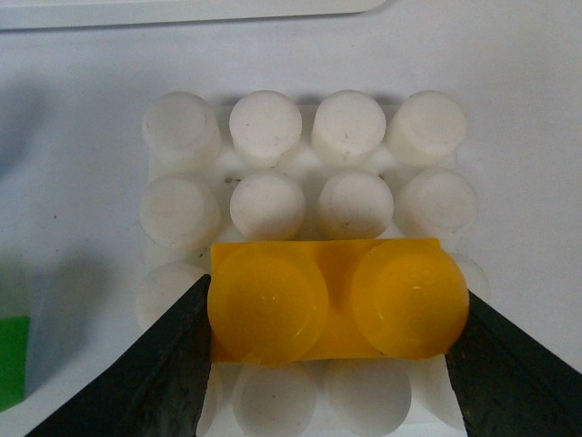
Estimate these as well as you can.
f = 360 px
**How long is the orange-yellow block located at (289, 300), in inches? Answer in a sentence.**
I'd guess 2 in.

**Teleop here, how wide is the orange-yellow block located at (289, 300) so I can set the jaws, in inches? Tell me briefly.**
Somewhere near 1 in.

